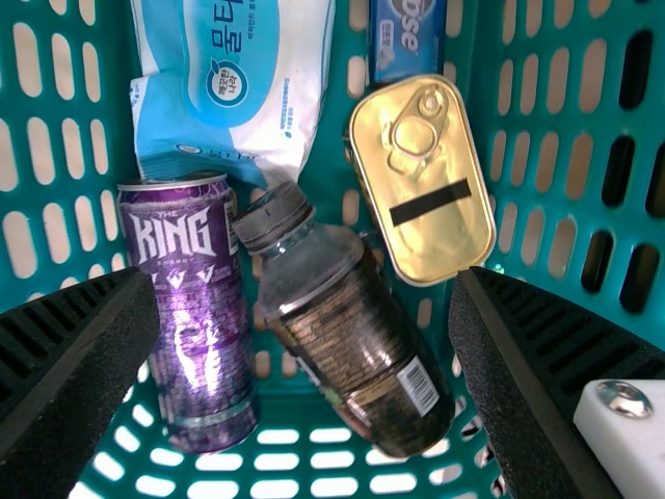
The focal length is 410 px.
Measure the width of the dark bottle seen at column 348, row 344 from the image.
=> 5.7 centimetres
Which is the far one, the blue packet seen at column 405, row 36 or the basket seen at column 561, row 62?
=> the blue packet
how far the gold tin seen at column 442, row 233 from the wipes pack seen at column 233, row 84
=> 12.3 centimetres
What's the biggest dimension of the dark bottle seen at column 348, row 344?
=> 16.4 centimetres
